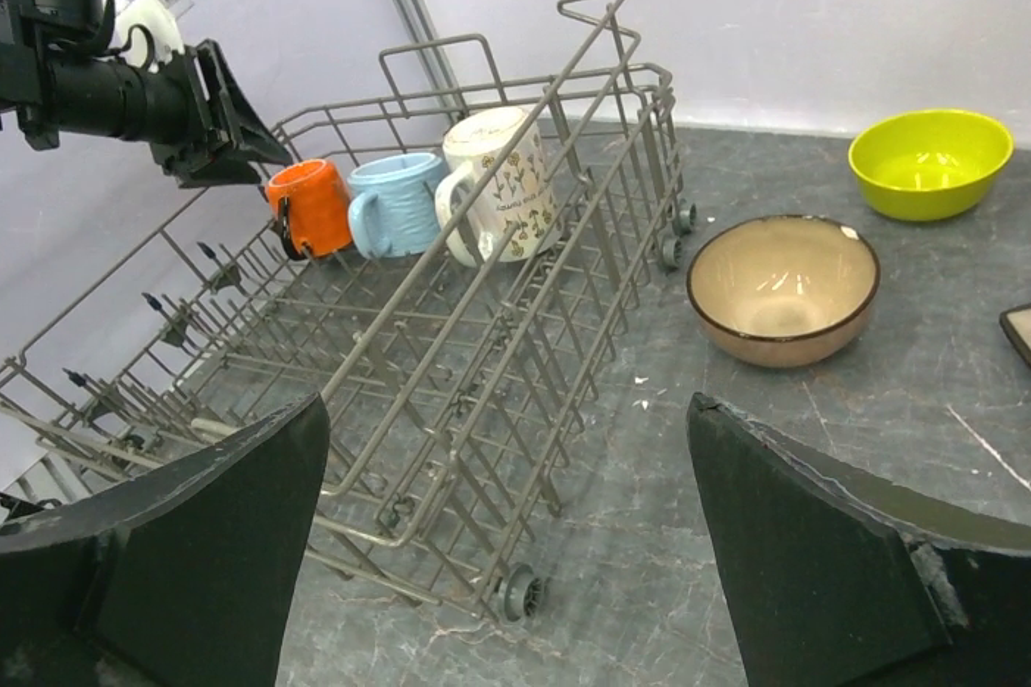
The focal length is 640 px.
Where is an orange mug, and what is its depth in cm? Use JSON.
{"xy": [306, 193], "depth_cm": 68.1}
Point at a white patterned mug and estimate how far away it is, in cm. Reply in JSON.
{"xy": [518, 200], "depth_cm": 56.4}
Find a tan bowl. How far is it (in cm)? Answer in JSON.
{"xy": [783, 278], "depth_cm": 50.1}
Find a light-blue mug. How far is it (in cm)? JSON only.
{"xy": [393, 183], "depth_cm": 61.8}
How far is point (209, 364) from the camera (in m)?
0.733
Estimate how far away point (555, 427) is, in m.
0.414
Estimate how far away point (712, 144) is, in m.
0.706
